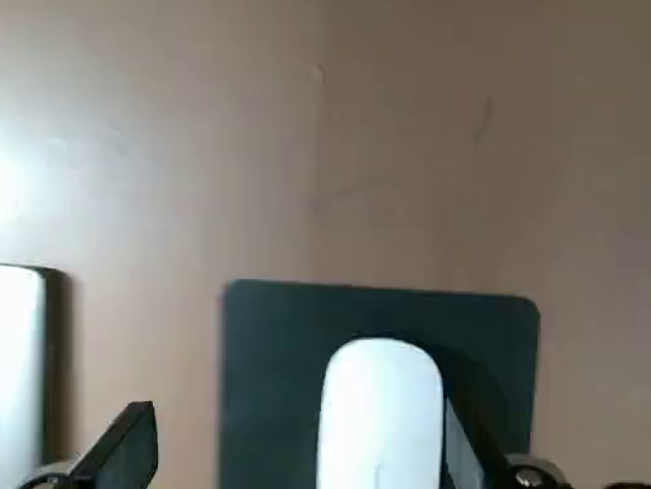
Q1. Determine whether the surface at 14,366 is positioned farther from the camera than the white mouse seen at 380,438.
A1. Yes.

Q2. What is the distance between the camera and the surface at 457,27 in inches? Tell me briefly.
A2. Roughly 9.4 inches.

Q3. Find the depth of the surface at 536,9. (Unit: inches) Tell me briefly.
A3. 9.1 inches, roughly.

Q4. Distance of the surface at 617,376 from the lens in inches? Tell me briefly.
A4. Roughly 9.5 inches from the viewpoint.

